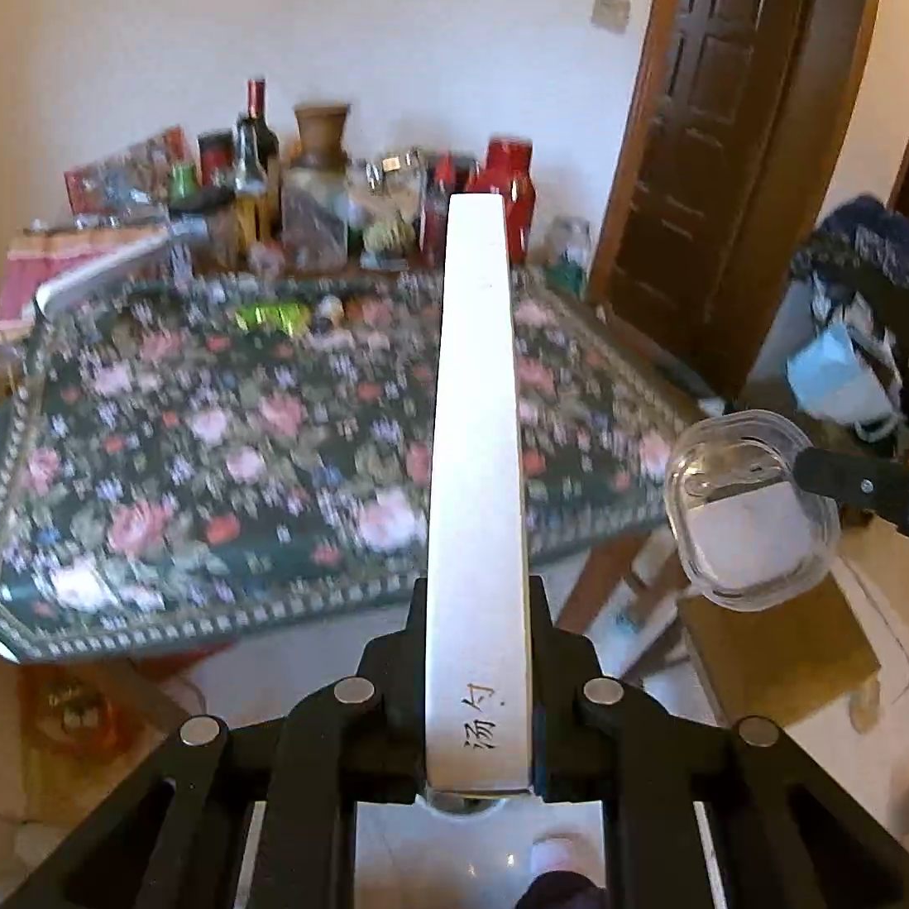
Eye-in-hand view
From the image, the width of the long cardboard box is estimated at 17 mm.
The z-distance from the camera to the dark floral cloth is 397 mm.
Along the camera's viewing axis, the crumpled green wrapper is 553 mm out.
